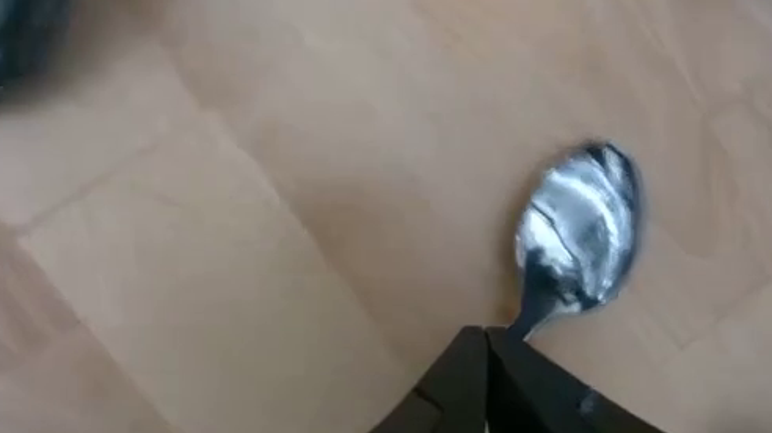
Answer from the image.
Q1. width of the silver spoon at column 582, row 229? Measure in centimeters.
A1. 2.5 cm

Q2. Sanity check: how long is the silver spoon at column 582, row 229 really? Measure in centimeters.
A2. 3.7 cm

